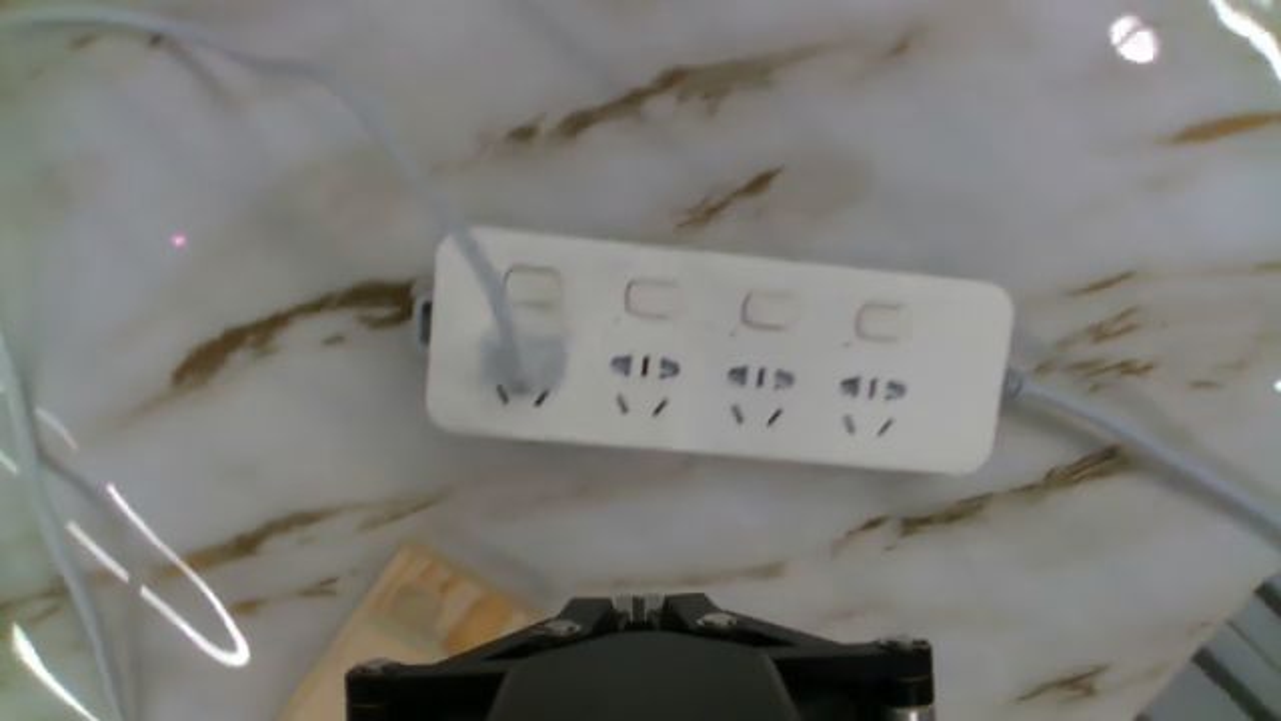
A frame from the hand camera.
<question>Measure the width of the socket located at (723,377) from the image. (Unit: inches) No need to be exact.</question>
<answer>Around 3 inches.</answer>
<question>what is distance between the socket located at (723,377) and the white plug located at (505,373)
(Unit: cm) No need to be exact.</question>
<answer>Around 8 centimeters.</answer>
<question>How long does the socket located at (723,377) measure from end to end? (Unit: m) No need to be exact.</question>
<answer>Around 0.21 meters.</answer>
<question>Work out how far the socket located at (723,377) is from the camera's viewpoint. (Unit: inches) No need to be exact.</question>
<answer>Around 13 inches.</answer>
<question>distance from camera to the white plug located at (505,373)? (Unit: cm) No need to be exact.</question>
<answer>Around 32 centimeters.</answer>
